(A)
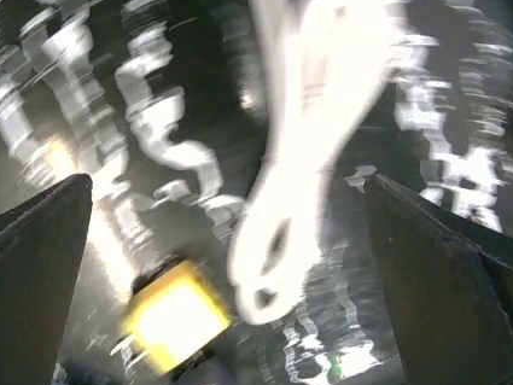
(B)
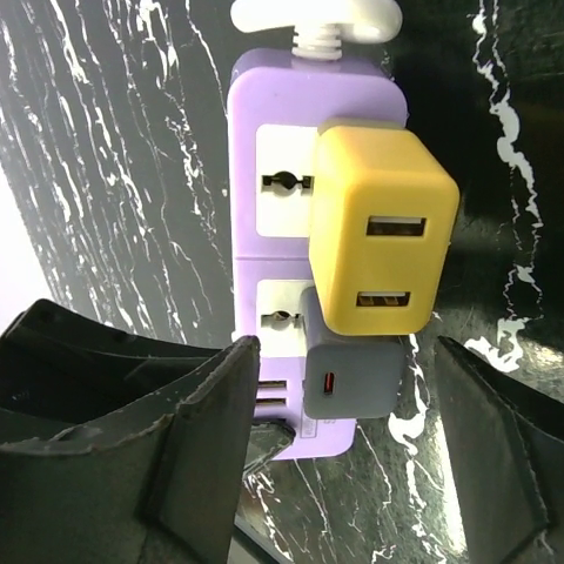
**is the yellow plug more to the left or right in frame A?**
left

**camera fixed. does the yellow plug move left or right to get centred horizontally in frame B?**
left

